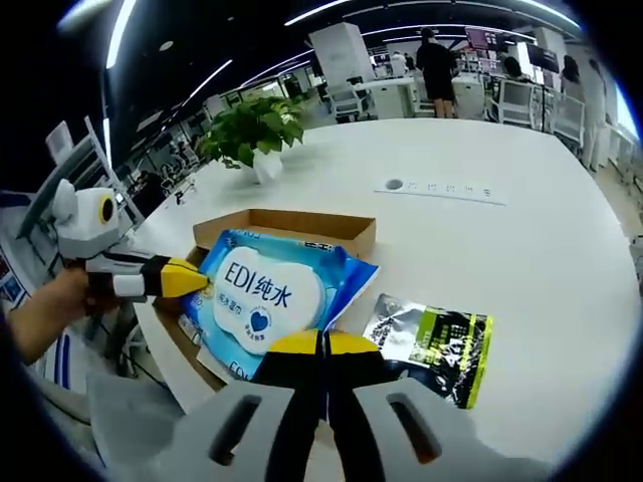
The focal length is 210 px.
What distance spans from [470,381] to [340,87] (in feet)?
11.46

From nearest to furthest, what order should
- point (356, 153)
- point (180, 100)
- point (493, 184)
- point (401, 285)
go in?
point (401, 285) < point (493, 184) < point (356, 153) < point (180, 100)

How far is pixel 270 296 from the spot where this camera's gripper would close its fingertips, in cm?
5.1

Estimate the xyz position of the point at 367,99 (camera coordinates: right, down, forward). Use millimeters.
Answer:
(685, -2097, 2687)

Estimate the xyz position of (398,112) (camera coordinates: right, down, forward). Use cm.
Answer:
(107.6, -176.1, 248.5)

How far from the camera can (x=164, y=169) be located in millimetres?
4560

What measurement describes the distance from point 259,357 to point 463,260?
11.37 inches

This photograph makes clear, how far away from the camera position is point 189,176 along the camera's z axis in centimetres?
110.5

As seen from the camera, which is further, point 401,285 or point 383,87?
point 383,87

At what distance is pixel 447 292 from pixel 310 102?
5.65m

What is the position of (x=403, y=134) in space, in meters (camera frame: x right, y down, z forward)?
(0.293, -0.373, 0.660)

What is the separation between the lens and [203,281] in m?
0.17

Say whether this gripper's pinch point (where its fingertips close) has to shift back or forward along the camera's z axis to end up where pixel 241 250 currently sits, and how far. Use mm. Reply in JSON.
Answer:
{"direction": "forward", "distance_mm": 46}

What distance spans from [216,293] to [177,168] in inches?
253.04

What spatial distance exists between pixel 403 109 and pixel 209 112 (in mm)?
5516

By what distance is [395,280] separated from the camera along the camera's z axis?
281 millimetres

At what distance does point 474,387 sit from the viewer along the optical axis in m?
0.14

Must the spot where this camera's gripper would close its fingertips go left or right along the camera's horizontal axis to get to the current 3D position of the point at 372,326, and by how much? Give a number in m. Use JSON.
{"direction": "right", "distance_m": 0.051}

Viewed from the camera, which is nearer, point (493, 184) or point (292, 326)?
point (292, 326)

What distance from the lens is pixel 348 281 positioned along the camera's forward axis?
0.400ft

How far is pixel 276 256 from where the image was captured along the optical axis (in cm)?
16.1

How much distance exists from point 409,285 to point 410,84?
3.17 metres

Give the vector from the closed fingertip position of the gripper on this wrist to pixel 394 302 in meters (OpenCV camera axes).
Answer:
(0.082, 0.030, 0.128)

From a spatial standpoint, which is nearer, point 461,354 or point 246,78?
point 461,354

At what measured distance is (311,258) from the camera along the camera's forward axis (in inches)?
5.63

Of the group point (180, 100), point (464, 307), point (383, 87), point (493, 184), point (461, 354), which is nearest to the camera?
point (461, 354)

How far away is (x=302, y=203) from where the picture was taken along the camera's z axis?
513mm
